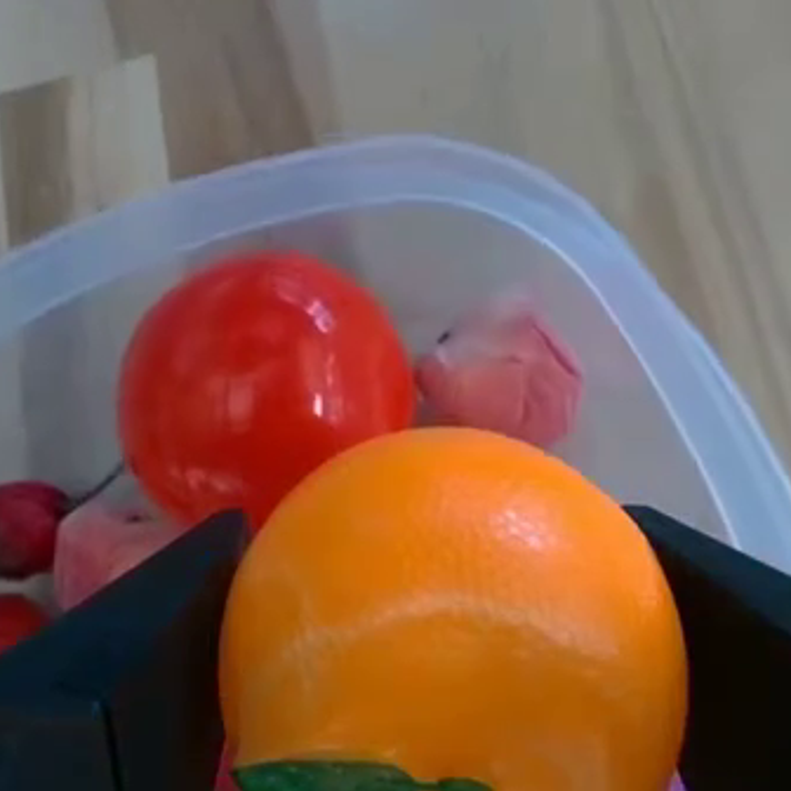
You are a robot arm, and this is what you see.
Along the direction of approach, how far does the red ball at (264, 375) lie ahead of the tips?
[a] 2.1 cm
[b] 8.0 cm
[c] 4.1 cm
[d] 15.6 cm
[a]
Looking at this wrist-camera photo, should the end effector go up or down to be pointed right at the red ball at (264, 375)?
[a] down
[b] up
[b]
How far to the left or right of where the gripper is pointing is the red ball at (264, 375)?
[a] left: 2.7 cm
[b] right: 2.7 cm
[a]
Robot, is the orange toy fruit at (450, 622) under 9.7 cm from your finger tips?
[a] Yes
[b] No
[a]
